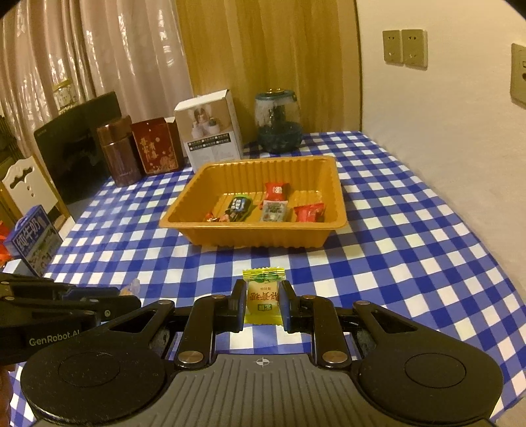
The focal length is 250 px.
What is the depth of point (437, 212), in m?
0.373
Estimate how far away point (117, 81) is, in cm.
118.9
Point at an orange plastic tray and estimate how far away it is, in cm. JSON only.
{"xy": [344, 223], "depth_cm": 29.7}
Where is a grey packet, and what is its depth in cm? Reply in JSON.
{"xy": [274, 210], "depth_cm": 40.8}
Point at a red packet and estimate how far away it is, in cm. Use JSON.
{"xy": [277, 190], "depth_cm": 45.0}
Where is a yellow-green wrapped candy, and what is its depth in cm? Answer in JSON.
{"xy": [263, 295], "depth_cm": 13.8}
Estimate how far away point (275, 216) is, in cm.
39.4
